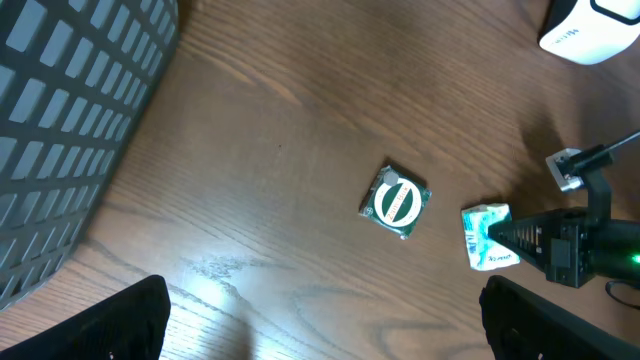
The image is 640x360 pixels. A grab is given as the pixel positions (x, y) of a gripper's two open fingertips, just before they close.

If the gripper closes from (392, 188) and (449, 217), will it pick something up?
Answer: No

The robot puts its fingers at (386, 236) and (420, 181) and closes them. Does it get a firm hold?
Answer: Yes

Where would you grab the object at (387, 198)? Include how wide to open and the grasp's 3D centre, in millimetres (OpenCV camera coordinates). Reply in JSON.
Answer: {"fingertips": [[362, 183], [421, 219]], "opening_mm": 86, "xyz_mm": [84, 26, 395]}

